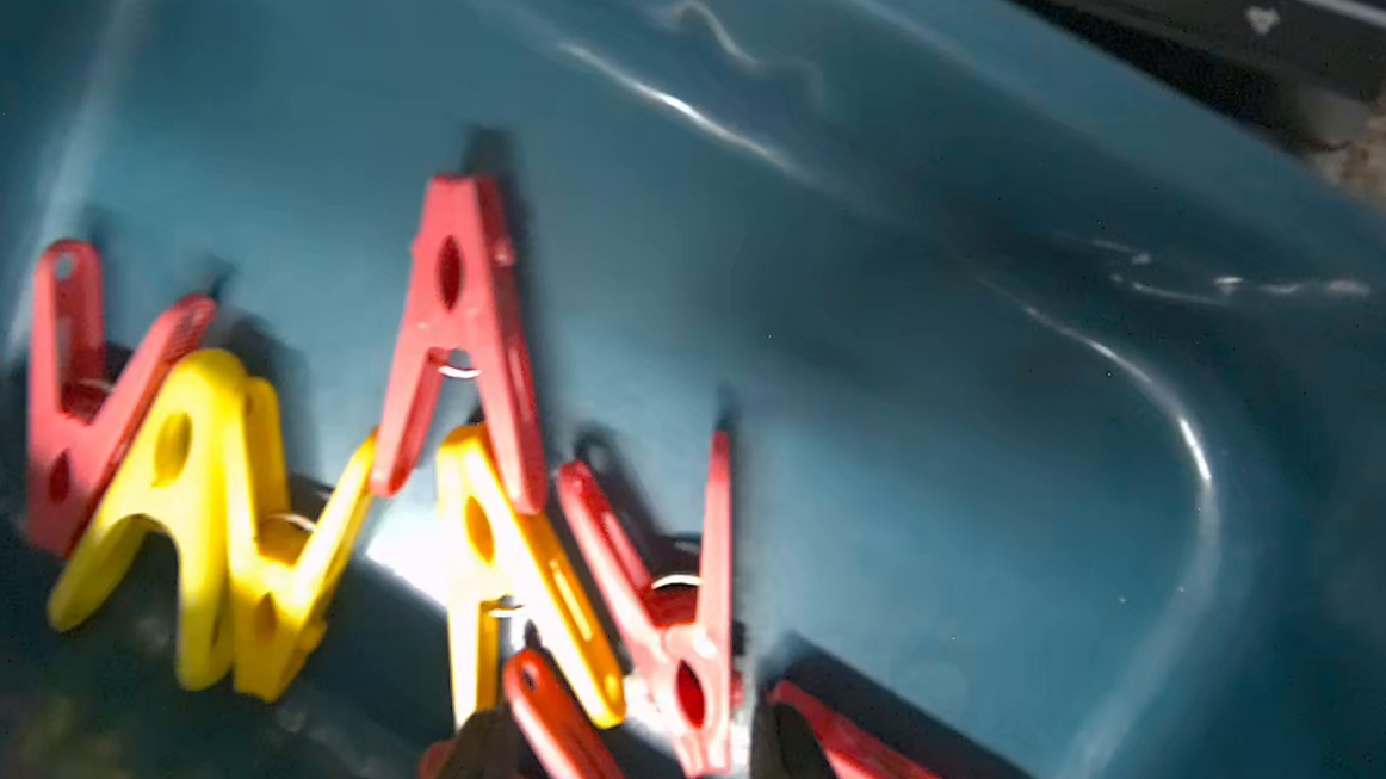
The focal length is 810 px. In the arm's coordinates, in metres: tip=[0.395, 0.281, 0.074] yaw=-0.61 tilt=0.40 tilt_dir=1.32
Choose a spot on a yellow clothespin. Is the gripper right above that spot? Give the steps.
Yellow clothespin: pixel (508, 557)
Where the gripper would land: (667, 546)
Offset right in the picture ≈ -0.027 m
Offset up in the picture ≈ 0.001 m
Picture right, in the arm's axes = (cos(yaw), sin(yaw)) = (cos(-0.61), sin(-0.61)) = (0.820, -0.573)
Picture up, in the arm's axes = (-sin(yaw), cos(yaw)) = (0.573, 0.820)
Move = offset right × picture right + offset up × picture up = -0.027 × (0.820, -0.573) + 0.001 × (0.573, 0.820) = (-0.022, 0.016) m
Target = tip + move = (0.395, 0.281) + (-0.022, 0.016) = (0.373, 0.297) m
Distance to move = √((-0.022)² + 0.016²) = 0.027 m
Lined up (within 0.02 m)? 0.027 ≥ 0.02, so no
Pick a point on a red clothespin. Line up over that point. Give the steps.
Red clothespin: pixel (675, 623)
Where the gripper would land: (667, 546)
Offset right in the picture ≈ 0.002 m
Offset up in the picture ≈ -0.011 m
Picture right, in the arm's axes = (cos(yaw), sin(yaw)) = (cos(-0.61), sin(-0.61)) = (0.820, -0.573)
Picture up, in the arm's axes = (-sin(yaw), cos(yaw)) = (0.573, 0.820)
Move = offset right × picture right + offset up × picture up = 0.002 × (0.820, -0.573) + (-0.011) × (0.573, 0.820) = (-0.005, -0.010) m
Target = tip + move = (0.395, 0.281) + (-0.005, -0.010) = (0.390, 0.271) m
Distance to move = √((-0.005)² + (-0.010)²) = 0.011 m
Lined up before the move (within 0.02 m)? 0.011 < 0.02, so yes
